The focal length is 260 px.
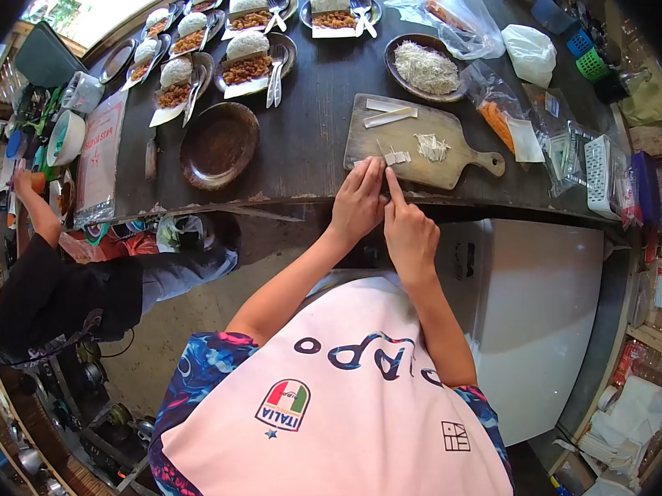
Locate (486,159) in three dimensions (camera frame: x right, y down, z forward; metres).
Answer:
(0.307, -0.177, 0.412)

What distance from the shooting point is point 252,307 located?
39.6 cm

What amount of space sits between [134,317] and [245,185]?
26.18 inches

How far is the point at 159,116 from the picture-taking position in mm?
451

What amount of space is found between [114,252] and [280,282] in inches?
65.55

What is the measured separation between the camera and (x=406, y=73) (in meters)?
0.401

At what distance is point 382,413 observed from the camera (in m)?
0.200

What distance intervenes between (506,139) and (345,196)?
37.4 centimetres

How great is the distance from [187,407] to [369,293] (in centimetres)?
32.0

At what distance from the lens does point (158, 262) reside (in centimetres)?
85.5

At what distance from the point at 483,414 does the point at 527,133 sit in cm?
55.8

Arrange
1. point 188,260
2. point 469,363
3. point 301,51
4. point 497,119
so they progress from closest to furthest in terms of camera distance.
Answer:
1. point 469,363
2. point 497,119
3. point 301,51
4. point 188,260

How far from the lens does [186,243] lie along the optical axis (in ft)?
3.805

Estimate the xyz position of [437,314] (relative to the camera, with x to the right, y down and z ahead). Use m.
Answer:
(0.164, 0.100, 0.359)

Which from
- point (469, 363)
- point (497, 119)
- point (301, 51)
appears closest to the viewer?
point (469, 363)

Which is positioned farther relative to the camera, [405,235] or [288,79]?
[288,79]

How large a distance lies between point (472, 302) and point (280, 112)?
673 millimetres

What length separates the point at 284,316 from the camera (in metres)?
0.406

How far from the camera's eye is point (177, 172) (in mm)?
467

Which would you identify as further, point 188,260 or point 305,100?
point 188,260

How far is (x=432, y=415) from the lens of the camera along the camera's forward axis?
0.679 ft

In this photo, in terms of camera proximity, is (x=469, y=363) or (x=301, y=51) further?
(x=301, y=51)

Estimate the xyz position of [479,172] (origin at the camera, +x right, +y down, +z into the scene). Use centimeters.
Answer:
(29.3, -15.3, 42.7)
